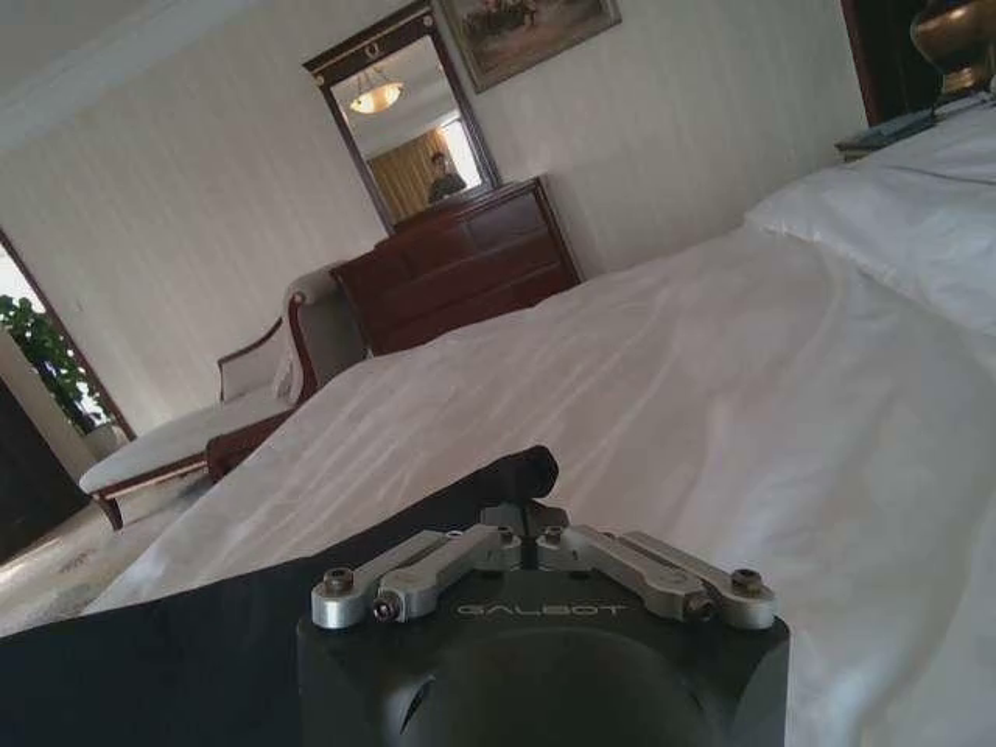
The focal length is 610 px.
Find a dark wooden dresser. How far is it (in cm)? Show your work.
Location: (486, 257)
Edges: (353, 309), (557, 228)
Apparent span = √((557 - 353)² + (309 - 228)²) = 219 px
Actual span ≈ 113.4 cm
Distance = focal length × actual span / apparent span = 610 × 113.4 / 219 = 315.9 cm
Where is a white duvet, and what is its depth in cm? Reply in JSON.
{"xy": [744, 403], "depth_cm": 60.8}
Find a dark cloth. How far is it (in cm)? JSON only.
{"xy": [447, 185], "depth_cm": 337.1}
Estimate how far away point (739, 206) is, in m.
3.217
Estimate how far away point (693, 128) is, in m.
3.125
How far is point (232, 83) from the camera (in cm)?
335.2
